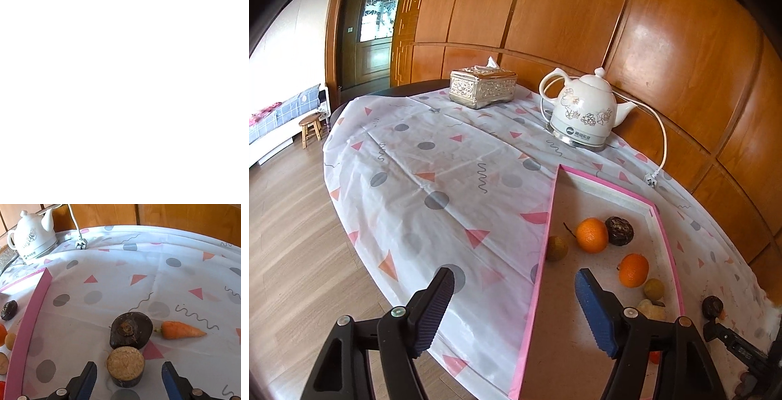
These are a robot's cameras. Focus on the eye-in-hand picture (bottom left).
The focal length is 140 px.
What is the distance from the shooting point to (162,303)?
0.646 ft

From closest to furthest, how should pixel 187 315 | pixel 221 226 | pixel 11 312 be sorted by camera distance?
pixel 187 315
pixel 11 312
pixel 221 226

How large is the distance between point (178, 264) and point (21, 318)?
1.024 feet

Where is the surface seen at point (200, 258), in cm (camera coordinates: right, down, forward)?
(15.6, -9.3, 24.5)

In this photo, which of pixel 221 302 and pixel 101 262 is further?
pixel 101 262

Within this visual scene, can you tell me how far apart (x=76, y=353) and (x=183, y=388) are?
0.128m

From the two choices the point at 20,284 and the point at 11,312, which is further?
the point at 20,284

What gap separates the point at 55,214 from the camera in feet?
1.427

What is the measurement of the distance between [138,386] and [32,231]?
493 millimetres

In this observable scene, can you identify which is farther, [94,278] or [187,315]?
[94,278]

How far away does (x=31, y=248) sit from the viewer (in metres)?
0.378

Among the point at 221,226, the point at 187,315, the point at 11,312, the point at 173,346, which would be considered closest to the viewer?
the point at 173,346

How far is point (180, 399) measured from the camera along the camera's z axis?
0.061m

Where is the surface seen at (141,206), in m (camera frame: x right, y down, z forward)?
(0.054, -0.278, 0.339)

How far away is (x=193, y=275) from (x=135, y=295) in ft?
0.382

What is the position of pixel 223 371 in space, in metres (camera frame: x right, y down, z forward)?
(0.117, 0.073, 0.114)

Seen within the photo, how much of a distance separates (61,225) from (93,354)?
0.522 metres

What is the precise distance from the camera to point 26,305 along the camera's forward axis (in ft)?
0.779

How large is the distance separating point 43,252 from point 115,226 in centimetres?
24.9

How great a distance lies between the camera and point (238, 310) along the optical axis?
0.170 metres

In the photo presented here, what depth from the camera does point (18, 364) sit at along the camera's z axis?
134mm

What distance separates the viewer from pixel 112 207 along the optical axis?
367mm

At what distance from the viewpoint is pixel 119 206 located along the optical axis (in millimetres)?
358
